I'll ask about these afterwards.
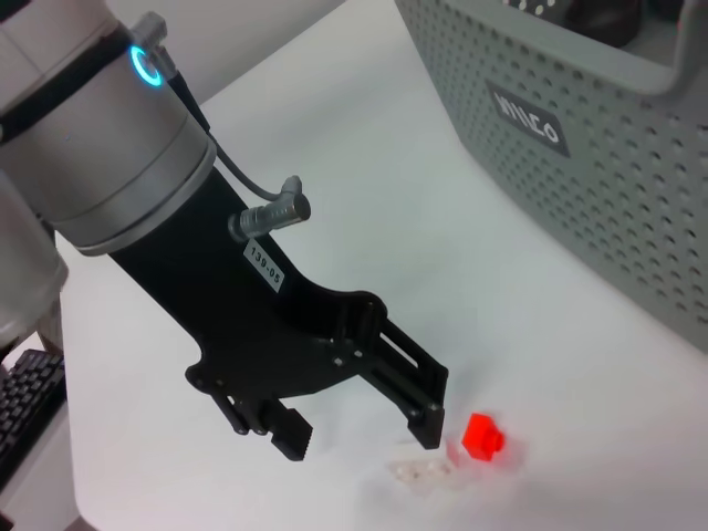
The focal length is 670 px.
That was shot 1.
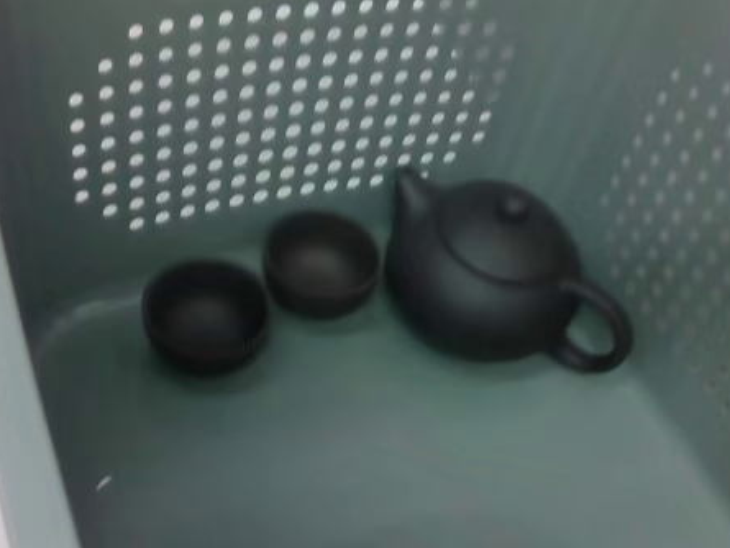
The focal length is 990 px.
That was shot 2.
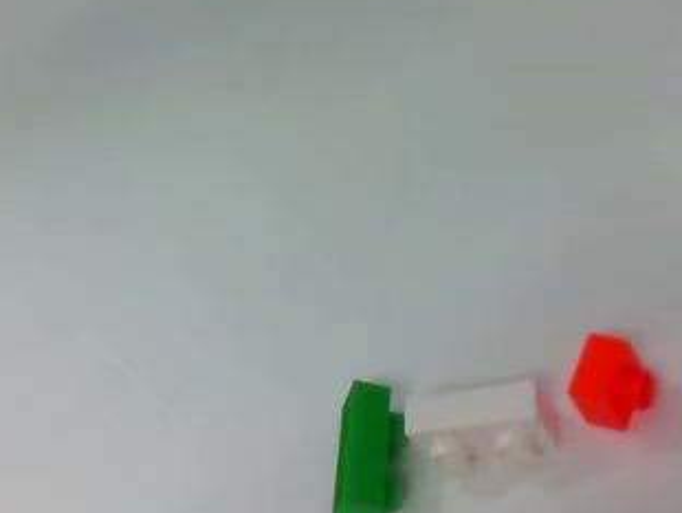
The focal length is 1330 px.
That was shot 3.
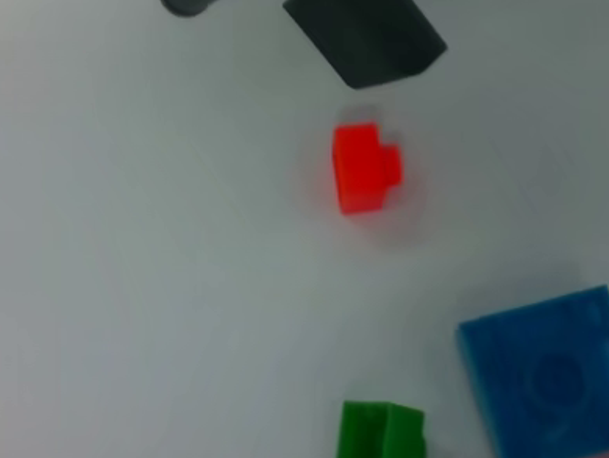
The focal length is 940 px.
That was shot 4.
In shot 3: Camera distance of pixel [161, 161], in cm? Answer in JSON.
{"estimate_cm": 42.4}
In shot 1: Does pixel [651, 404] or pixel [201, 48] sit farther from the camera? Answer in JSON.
{"estimate": "pixel [201, 48]"}
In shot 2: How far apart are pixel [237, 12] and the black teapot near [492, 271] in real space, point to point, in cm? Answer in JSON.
{"estimate_cm": 14.0}
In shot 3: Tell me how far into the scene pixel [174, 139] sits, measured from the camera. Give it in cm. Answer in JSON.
{"estimate_cm": 42.7}
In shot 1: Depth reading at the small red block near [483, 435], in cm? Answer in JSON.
{"estimate_cm": 29.9}
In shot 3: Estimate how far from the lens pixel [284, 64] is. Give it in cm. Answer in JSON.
{"estimate_cm": 42.2}
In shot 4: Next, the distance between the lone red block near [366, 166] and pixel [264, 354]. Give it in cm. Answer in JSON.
{"estimate_cm": 4.6}
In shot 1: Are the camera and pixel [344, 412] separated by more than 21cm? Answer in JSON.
{"estimate": true}
